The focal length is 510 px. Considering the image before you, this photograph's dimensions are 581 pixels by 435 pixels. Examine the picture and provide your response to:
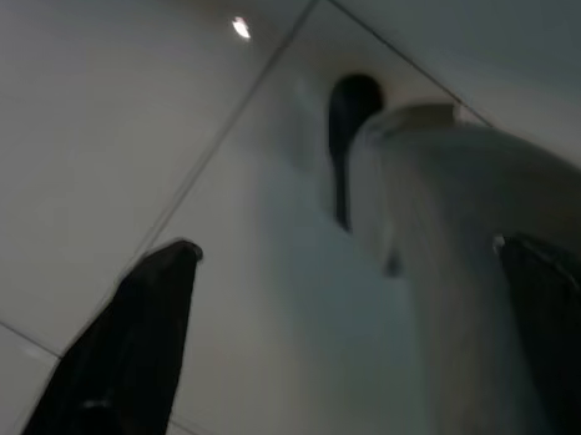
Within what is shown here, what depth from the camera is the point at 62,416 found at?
0.068 meters

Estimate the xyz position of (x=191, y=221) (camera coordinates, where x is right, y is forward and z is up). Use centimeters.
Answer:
(-11.5, 59.4, -0.4)

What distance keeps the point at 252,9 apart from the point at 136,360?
0.514m

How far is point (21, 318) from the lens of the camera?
2.033 feet

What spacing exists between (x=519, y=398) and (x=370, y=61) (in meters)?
0.492

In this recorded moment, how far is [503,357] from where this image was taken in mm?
112

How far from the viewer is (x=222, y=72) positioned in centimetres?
54.7

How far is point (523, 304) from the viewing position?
0.332 feet

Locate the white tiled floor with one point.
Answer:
[45, 100]

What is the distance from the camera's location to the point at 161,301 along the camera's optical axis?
0.295 feet

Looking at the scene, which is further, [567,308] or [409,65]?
[409,65]

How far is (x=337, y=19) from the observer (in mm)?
537

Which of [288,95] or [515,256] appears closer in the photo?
[515,256]

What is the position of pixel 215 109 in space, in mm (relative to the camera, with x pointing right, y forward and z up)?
(-83, 558, 120)

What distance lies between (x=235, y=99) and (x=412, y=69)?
0.199 meters

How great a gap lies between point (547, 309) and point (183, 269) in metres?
0.069

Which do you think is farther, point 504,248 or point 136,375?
point 504,248

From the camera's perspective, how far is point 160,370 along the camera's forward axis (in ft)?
0.288
